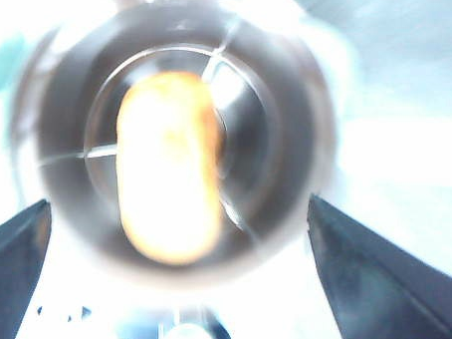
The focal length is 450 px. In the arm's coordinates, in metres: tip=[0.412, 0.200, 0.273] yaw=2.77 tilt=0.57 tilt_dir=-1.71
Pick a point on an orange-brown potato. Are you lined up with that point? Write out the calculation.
Orange-brown potato: at (166, 165)
Going straight down, the gripper lands at: (209, 201)
Gap right in the image ~ -0.020 m
Gap up in the image ~ 0.017 m
Image right, in the arm's axes = (cos(yaw), sin(yaw)) = (cos(2.77), sin(2.77)) = (-0.932, 0.363)
Image up, in the arm's axes = (-sin(yaw), cos(yaw)) = (-0.363, -0.932)
Move = gap right * image right + gap up * image up = -0.020 * (-0.932, 0.363) + 0.017 * (-0.363, -0.932) = (0.012, -0.023) m
Goal = tip + move = (0.412, 0.200) + (0.012, -0.023) = (0.424, 0.177) m
Distance to move = sqrt(0.012**2 + (-0.023)**2) = 0.026 m
Lined up (within 0.02 m)? 0.026 >= 0.02, so no
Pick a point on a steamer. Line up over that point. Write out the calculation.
Steamer: at (51, 137)
Going straight down, the gripper lands at: (209, 201)
Gap right in the image ~ -0.083 m
Gap up in the image ~ 0.032 m
Image right, in the arm's axes = (cos(yaw), sin(yaw)) = (cos(2.77), sin(2.77)) = (-0.932, 0.363)
Image up, in the arm's axes = (-sin(yaw), cos(yaw)) = (-0.363, -0.932)
Move = gap right * image right + gap up * image up = -0.083 * (-0.932, 0.363) + 0.032 * (-0.363, -0.932) = (0.066, -0.060) m
Goal = tip + move = (0.412, 0.200) + (0.066, -0.060) = (0.478, 0.140) m
Distance to move = sqrt(0.066**2 + (-0.060)**2) = 0.089 m
Already lined up (within 0.02 m)? 0.089 >= 0.02, so no
